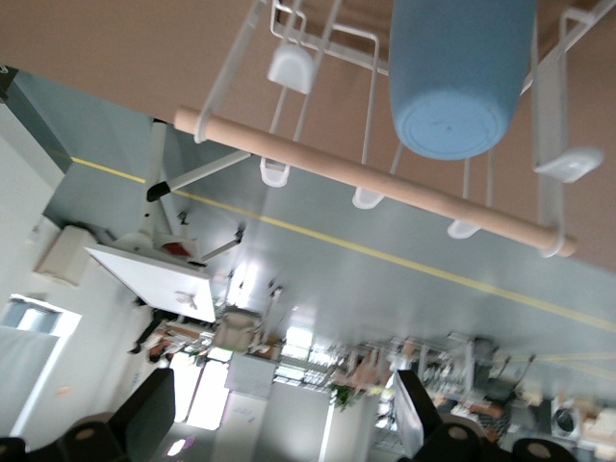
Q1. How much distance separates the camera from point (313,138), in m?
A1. 0.469 m

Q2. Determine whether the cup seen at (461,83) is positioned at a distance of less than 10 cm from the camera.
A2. no

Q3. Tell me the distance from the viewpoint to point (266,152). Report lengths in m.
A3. 0.207 m

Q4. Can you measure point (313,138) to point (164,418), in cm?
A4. 38.6 cm

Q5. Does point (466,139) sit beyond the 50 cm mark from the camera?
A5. no

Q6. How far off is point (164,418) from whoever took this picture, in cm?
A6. 13.9 cm

